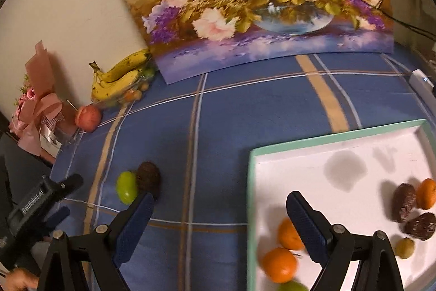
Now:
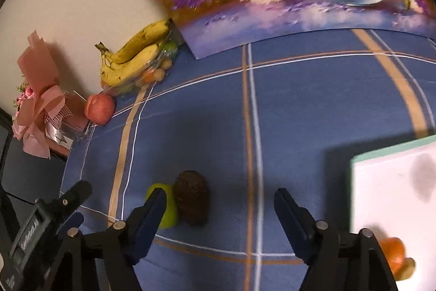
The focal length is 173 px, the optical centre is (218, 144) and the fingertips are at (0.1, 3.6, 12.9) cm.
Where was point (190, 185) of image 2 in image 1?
[146, 172]
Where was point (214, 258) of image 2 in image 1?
[159, 227]
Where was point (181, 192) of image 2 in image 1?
[140, 176]
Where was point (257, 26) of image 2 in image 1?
[212, 59]
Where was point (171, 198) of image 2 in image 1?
[134, 183]
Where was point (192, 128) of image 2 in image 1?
[155, 135]
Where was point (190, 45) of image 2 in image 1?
[163, 73]
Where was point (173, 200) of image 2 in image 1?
[135, 185]
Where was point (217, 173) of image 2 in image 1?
[167, 166]
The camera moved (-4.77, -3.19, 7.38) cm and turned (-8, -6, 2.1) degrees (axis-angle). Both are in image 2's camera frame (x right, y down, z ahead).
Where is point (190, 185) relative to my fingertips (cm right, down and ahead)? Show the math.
Match in image 1: (146, 172)
Lens distortion: small
With the camera's turn undone = (146, 172) rotated by (8, 6, -2.1) degrees = (168, 149)
Parallax in y = 149 − 185 = -36 px
Pixels from centre = 149 − 144 = 5 px
Depth = (focal length × move down − pixels from centre × move ahead) / parallax = (173 × (-3.19) − 5 × 7.38) / (-36) = (-551.87 − 36.9) / (-36) = -588.77 / (-36) = 16.4 cm
Right of the camera = (x − centre x) × depth / focal length = (190 − 218) × 16.4 / 173 = -2.7 cm
Down from the camera = (y − centre y) × depth / focal length = (185 − 144) × 16.4 / 173 = 3.9 cm
Offset = (right, down, depth) − fingertips = (-2.7, 3.9, 16.4) − (0.1, 3.6, 12.9) = (-2.8, 0.3, 3.5) cm
If I closed now, would that point be between the fingertips? no
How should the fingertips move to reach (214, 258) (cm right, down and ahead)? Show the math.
Match in image 1: (159, 227)
Lens distortion: too large to triangulate
Estimated depth ≈ 14.8 cm
Right of the camera ≈ -0.5 cm
Down from the camera ≈ 11.5 cm
Offset = (right, down, depth) − fingertips = (-0.5, 11.5, 14.8) − (0.1, 3.6, 12.9) = (-0.6, 7.9, 1.9) cm
If I closed now, would that point be between the fingertips? no
